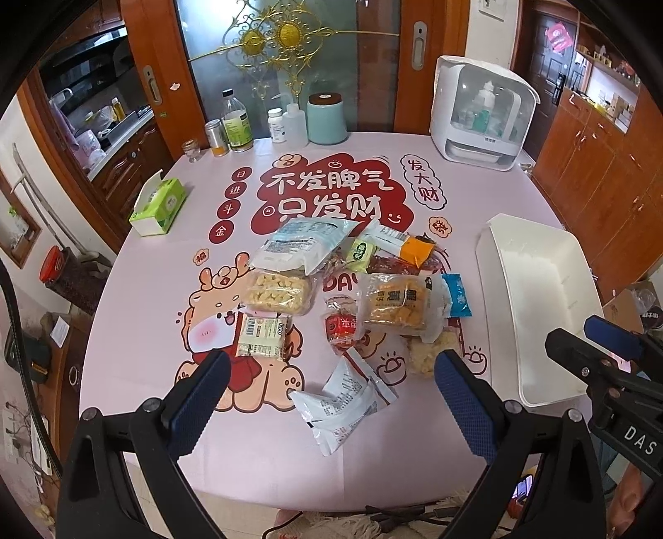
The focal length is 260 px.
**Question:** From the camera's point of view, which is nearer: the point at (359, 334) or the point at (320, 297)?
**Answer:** point at (359, 334)

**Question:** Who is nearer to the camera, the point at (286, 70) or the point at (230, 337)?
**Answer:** point at (230, 337)

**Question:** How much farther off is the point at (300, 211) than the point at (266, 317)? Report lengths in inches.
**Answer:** 4.6

